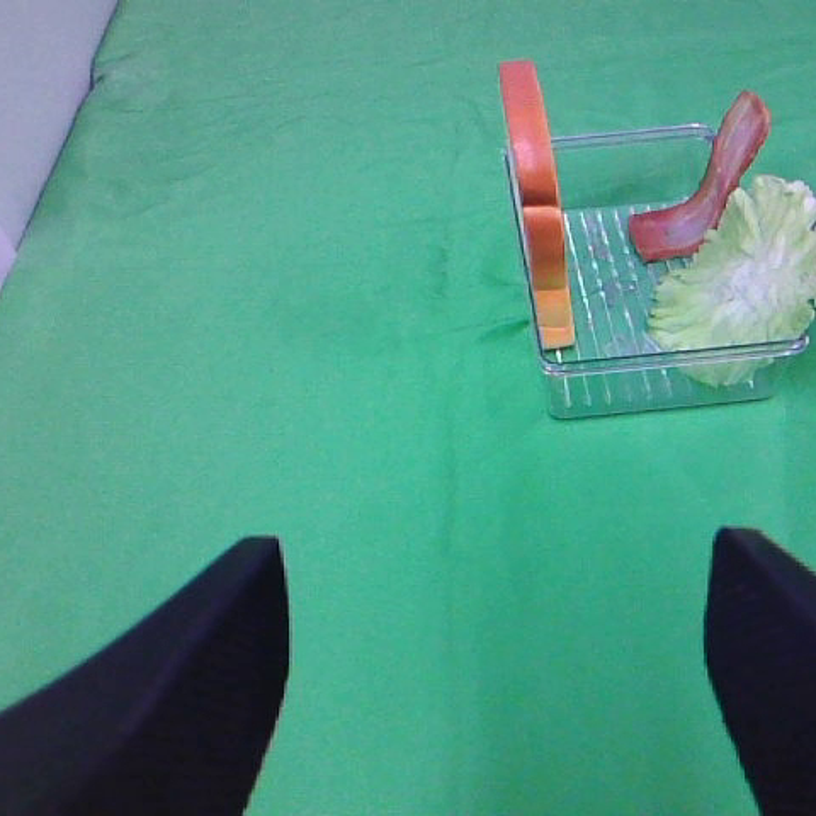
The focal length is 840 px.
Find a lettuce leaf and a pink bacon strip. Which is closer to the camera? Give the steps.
Lettuce leaf: at (752, 288), depth ≈ 45.1 cm
Pink bacon strip: at (663, 233), depth ≈ 53.1 cm
Depths: 45.1 < 53.1
Answer: lettuce leaf
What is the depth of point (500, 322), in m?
0.49
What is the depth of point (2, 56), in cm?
55.5
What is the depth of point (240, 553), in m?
0.11
